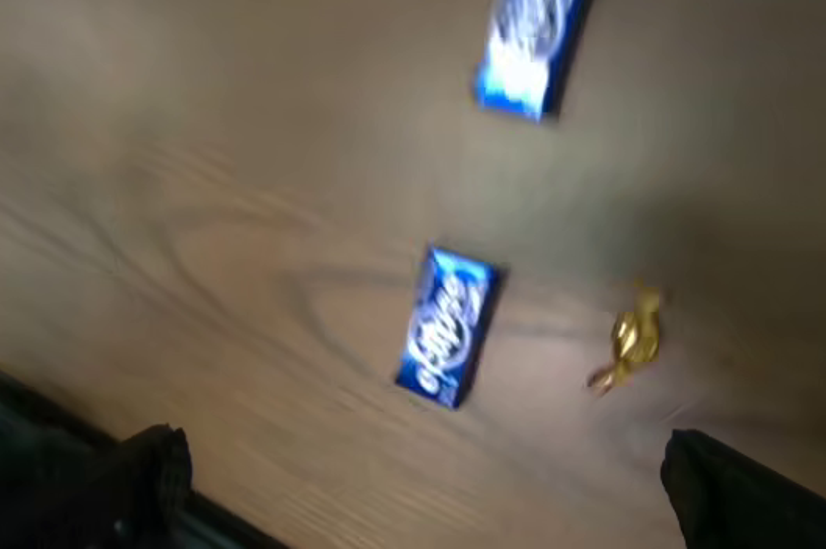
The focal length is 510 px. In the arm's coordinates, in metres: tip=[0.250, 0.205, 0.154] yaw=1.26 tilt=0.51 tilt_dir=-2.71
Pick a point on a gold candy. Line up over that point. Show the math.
Gold candy: at (633, 339)
Spot straight below the gripper: (555, 299)
Offset right in the image ≈ 0.037 m
Offset up in the image ≈ -0.014 m
Image right, in the arm's axes = (cos(yaw), sin(yaw)) = (cos(1.26), sin(1.26)) = (0.306, 0.952)
Image up, in the arm's axes = (-sin(yaw), cos(yaw)) = (-0.952, 0.306)
Move = offset right · image right + offset up · image up = 0.037 · (0.306, 0.952) + (-0.014) · (-0.952, 0.306) = (0.025, 0.031) m
Target = tip + move = (0.250, 0.205) + (0.025, 0.031) = (0.275, 0.236) m
Distance to move = √(0.025² + 0.031²) = 0.040 m
Lined up before moving (within 0.02 m)? 0.040 ≥ 0.02, so no
